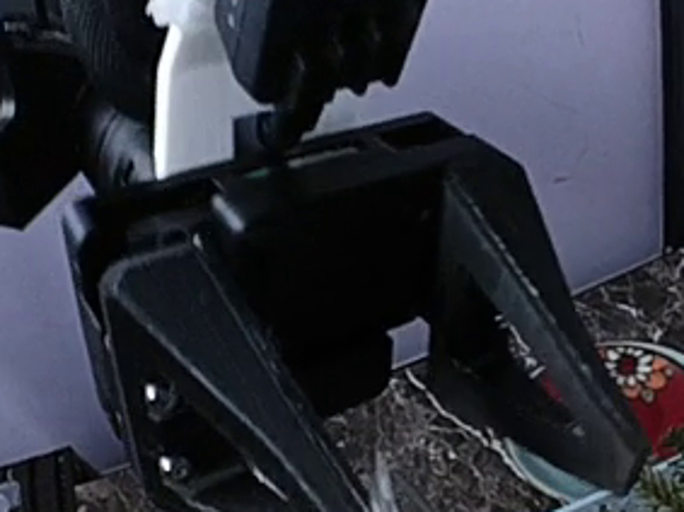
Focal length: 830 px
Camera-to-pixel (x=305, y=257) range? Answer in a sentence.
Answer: That's 16.8 centimetres.
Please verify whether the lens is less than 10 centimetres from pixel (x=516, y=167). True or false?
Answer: False.
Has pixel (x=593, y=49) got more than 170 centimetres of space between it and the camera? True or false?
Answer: False.
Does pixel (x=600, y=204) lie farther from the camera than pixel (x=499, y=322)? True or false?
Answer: True.
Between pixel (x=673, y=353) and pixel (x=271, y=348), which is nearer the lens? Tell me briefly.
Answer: Pixel (x=271, y=348), it seems.
